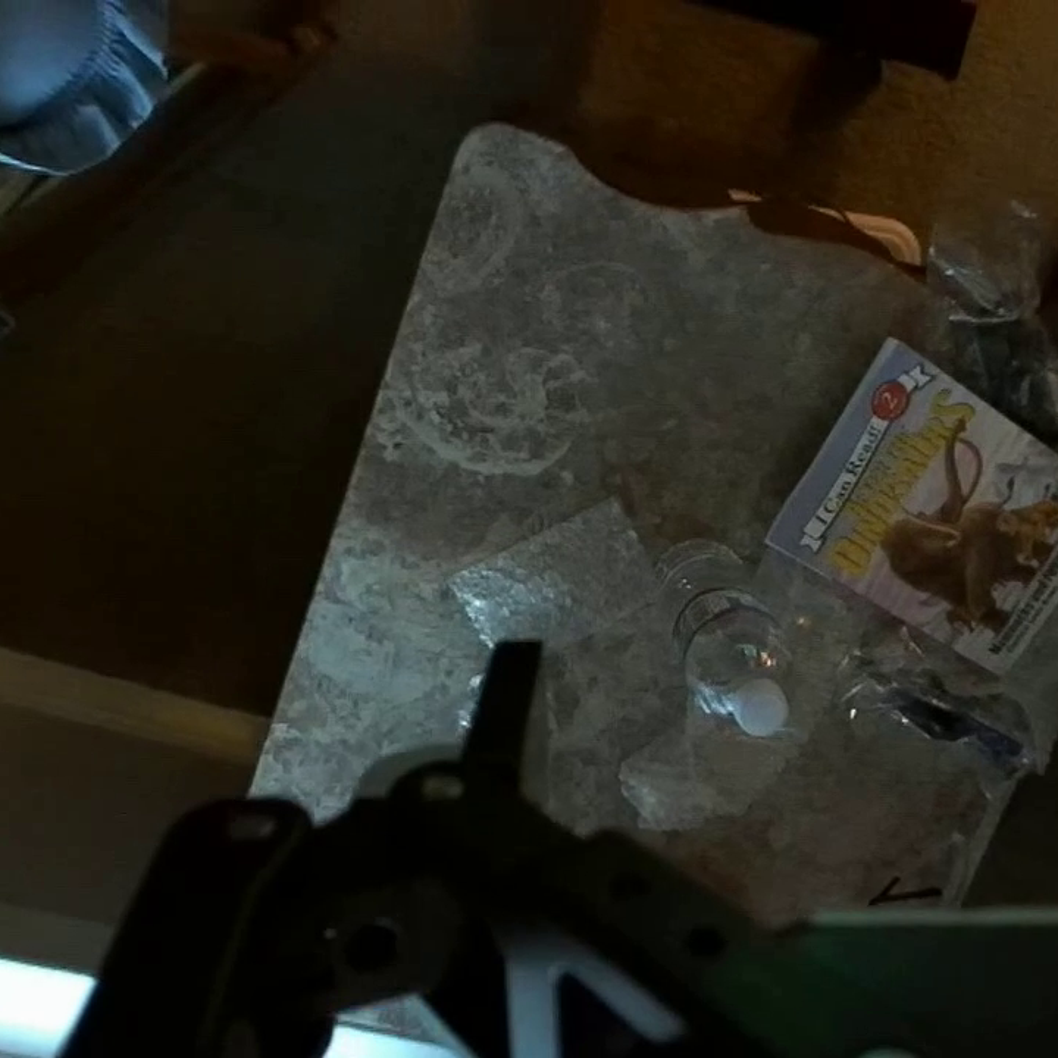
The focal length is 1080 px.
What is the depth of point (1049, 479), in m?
0.74
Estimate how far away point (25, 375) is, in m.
1.19
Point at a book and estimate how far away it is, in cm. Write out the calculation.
Location: (942, 512)
Opposite edges: (889, 610), (1009, 420)
Span in the image = √((1009 − 889)² + (610 − 420)²) = 225 px
Real span ≈ 15.1 cm
Depth = focal length × real span ÷ span in the image = 1080 × 15.1 ÷ 225 = 72.5 cm
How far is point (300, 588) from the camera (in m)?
1.30
